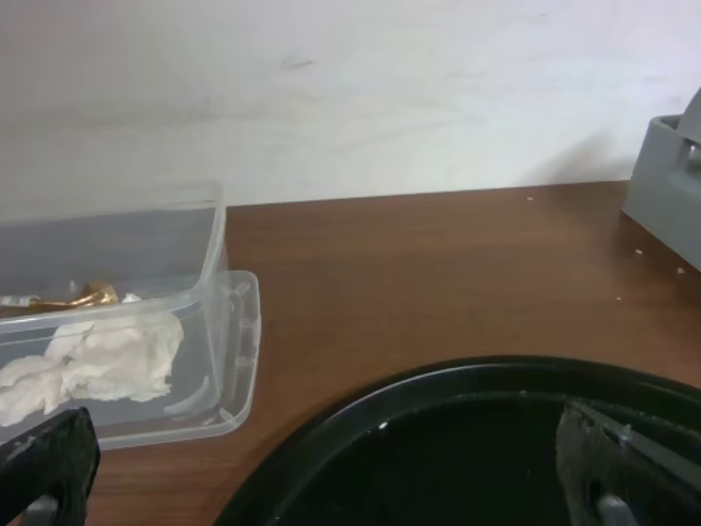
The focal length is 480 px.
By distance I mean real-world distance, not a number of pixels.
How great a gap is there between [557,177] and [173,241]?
48.1 centimetres

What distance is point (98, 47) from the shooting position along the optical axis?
0.515 meters

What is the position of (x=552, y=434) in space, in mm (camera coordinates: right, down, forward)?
(121, 104, 289)

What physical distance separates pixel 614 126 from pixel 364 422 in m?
0.506

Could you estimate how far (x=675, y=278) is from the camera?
1.401 ft

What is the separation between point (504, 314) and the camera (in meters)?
0.398

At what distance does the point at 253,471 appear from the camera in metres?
0.280

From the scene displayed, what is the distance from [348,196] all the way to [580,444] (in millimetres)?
550

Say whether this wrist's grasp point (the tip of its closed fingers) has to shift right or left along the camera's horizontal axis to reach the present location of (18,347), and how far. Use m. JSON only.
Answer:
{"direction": "left", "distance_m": 0.189}

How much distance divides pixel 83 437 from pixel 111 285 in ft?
1.233

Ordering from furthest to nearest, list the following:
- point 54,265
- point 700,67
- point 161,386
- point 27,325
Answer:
point 700,67 → point 54,265 → point 161,386 → point 27,325

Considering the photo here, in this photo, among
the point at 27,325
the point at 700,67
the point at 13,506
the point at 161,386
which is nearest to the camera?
the point at 13,506

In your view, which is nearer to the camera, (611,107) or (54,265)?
(54,265)

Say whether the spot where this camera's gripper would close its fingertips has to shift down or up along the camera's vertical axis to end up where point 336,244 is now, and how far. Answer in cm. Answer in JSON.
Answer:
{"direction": "up", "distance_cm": 5.4}

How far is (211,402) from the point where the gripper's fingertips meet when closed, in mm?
242

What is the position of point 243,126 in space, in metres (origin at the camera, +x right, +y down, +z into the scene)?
(-0.131, -0.165, 0.569)

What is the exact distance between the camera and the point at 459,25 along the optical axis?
0.527 m

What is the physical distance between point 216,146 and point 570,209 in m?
0.427

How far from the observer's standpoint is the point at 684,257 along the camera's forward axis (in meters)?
0.453

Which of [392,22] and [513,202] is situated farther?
[513,202]

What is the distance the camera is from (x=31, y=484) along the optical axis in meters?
0.072

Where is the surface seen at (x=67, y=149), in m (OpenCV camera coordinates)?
(-0.351, -0.140, 0.570)

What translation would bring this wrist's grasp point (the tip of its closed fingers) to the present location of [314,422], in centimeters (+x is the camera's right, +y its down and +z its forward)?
(-1.7, 6.4, 19.5)

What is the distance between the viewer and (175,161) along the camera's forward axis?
586mm

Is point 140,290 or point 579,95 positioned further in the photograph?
point 579,95

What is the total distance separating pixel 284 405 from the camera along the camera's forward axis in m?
0.324

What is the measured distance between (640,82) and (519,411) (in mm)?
466
